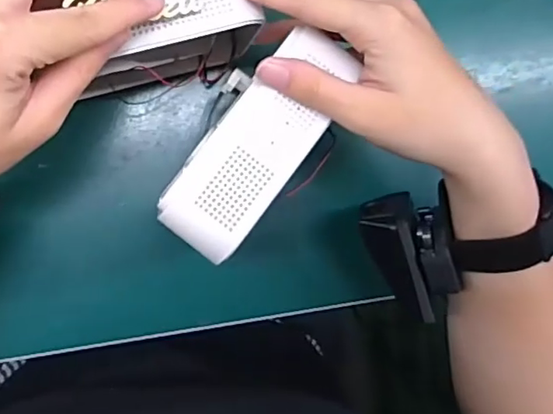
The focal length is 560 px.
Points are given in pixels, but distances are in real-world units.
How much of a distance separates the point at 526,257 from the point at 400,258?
0.201 feet

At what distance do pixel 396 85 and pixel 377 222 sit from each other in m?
0.080

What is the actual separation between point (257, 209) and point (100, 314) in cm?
14.8

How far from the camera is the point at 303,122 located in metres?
0.272

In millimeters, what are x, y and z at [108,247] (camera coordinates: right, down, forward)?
(-108, 24, 354)

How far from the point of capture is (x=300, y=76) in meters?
0.256

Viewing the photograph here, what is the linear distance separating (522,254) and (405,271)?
5.8 cm

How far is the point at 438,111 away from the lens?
10.23 inches

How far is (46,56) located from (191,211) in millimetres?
98

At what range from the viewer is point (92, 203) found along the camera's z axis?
0.351m

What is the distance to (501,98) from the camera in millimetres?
405

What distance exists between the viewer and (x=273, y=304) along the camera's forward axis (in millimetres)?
379

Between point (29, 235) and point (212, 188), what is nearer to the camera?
point (212, 188)

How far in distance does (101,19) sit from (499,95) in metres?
0.294

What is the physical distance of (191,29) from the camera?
25.9 centimetres

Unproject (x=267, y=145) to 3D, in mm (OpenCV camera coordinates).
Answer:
(-5, -31, 271)

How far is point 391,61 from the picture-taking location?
9.99 inches

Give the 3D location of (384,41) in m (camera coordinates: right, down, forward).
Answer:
(0.048, -0.076, 0.251)

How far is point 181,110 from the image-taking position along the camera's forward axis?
0.353 m
